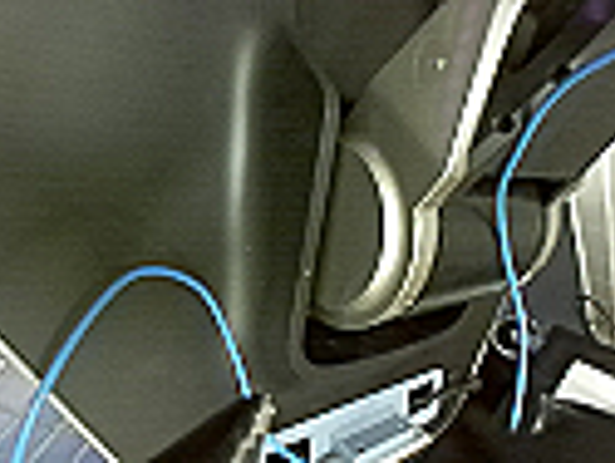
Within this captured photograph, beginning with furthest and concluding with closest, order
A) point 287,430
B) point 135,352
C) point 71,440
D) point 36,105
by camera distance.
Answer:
1. point 71,440
2. point 287,430
3. point 135,352
4. point 36,105

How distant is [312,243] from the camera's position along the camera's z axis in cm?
25.5

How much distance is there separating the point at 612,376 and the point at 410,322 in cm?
96.6

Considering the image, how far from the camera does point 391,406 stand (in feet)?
1.28

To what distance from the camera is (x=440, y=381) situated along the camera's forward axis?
0.44 metres

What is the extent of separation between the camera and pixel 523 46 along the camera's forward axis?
207 millimetres

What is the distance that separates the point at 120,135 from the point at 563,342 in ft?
4.08

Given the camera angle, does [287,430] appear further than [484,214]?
Yes

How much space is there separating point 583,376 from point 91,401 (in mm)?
1203

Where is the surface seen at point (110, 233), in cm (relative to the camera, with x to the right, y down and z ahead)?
(-9.7, 0.1, 22.1)

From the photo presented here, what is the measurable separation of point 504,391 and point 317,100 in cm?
124.8

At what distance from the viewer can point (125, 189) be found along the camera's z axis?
0.22 metres

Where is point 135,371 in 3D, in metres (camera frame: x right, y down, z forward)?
(-0.094, 0.076, 0.240)

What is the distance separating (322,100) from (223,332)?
0.14 m

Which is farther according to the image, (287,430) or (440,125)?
(287,430)

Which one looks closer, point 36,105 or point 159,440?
point 36,105

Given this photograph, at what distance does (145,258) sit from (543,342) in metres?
1.21

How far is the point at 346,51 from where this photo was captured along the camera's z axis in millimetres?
337

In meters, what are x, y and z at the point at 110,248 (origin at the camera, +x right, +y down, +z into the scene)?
(-0.098, 0.009, 0.222)

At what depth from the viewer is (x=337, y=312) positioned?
25.9cm

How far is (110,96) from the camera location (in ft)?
0.69

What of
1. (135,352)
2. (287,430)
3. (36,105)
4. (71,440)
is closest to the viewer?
(36,105)

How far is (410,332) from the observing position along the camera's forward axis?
370 millimetres
